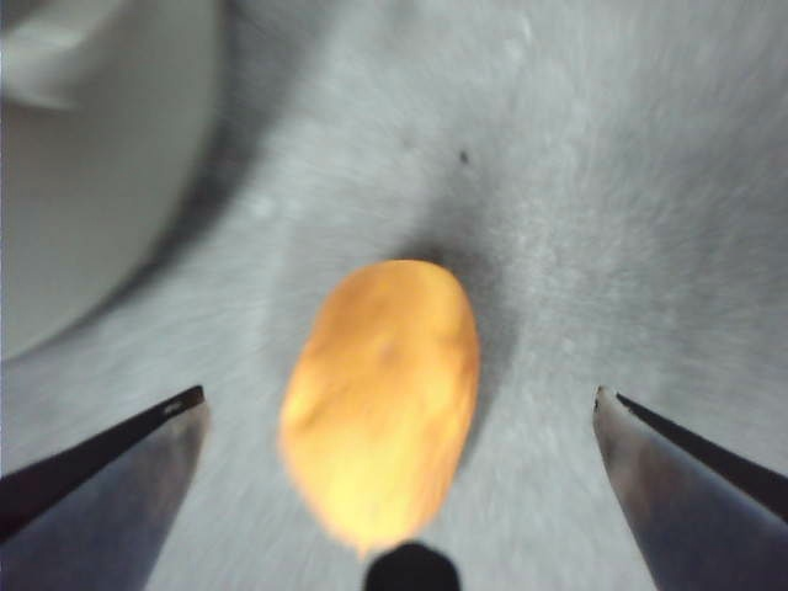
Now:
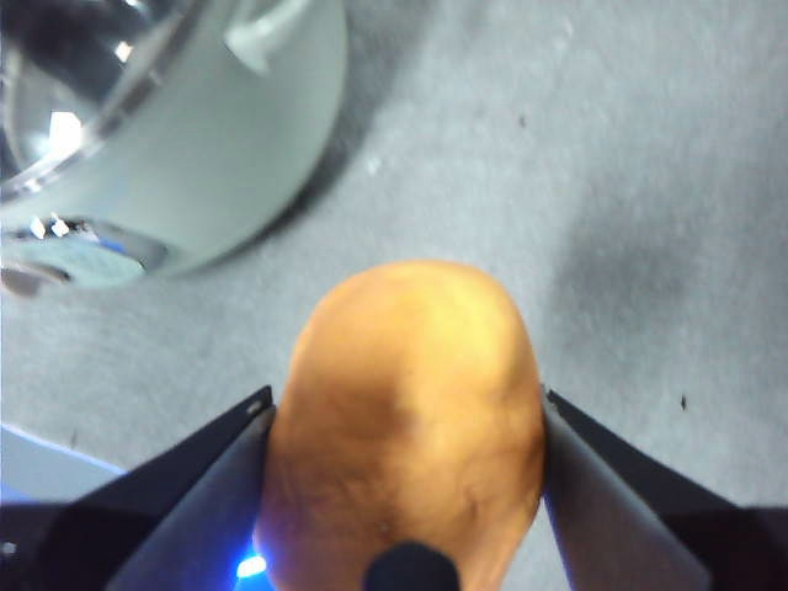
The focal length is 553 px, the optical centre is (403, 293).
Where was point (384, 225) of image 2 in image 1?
[282, 293]
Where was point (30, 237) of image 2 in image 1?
out of view
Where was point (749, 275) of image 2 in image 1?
[756, 378]
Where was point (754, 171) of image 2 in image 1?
[765, 239]
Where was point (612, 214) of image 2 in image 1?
[582, 290]
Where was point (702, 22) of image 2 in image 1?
[700, 30]
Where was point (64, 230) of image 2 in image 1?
out of view
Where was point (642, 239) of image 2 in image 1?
[620, 325]
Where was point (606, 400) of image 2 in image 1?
[574, 541]
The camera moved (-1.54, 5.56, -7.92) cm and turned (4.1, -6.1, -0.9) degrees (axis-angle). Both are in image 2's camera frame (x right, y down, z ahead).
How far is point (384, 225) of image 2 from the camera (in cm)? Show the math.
In image 1: (282, 293)
Lens distortion: small
With the camera's turn undone = (282, 293) rotated by (-4.1, 6.1, 0.9) degrees = (342, 331)
Disparity in y = 331 - 225 = 106 px
Pixels from centre = 331 - 293 = 38 px
Depth = (focal length * move down - pixels from centre * move ahead) / disparity = (553 * 5.56 - 38 * (-7.92)) / 106 = (3074.68 - (-300.96)) / 106 = 3375.64 / 106 = 31.8 cm
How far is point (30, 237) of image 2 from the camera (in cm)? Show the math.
In image 1: out of view, so can't triangulate
Depth: about 23.9 cm
